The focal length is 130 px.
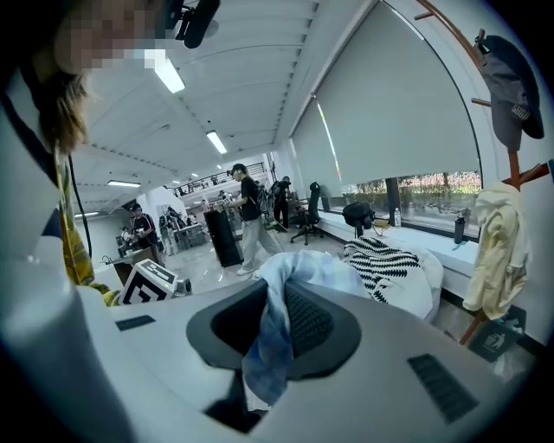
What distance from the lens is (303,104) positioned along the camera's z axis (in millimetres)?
1966

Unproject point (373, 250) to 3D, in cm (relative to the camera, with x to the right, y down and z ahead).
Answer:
(76.9, 27.0, 88.9)

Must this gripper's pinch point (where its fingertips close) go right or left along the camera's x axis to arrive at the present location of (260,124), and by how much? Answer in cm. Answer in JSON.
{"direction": "left", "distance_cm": 41.3}

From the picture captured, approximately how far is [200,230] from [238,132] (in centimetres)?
360.1

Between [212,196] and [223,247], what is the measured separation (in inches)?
130.79

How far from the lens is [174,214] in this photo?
431.4 centimetres

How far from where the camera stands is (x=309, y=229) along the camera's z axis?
276.2 cm

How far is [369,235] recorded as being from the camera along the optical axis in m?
1.24

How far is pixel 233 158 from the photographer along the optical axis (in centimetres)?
409.6

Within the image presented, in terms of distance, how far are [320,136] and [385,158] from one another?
132.9cm

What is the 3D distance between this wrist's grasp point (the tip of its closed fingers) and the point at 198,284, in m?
2.31

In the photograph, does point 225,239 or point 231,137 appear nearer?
point 225,239

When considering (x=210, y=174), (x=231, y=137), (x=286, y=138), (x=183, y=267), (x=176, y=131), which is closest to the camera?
(x=176, y=131)

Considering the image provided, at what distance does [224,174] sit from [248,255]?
13.040ft

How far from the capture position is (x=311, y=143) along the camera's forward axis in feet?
7.91

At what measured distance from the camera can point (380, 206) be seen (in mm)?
1394

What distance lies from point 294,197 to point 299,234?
4.680 ft

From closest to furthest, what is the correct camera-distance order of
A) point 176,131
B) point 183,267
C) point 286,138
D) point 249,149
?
point 176,131
point 183,267
point 286,138
point 249,149

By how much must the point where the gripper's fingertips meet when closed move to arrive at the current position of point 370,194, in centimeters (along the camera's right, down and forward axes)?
(124.2, -34.8, 138.9)

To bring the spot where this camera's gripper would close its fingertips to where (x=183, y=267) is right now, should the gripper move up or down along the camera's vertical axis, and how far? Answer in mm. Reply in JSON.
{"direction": "down", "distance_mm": 1112}

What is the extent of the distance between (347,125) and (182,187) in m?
5.79

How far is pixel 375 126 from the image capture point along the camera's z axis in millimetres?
992

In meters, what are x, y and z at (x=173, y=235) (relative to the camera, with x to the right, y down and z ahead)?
(-3.594, 0.666, 3.844)

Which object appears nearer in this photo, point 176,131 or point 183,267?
point 176,131

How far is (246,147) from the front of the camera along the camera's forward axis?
3885 millimetres

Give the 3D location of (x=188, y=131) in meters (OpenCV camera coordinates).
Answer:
(-1.885, -1.823, 2.176)

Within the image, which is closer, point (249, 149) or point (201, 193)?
point (249, 149)
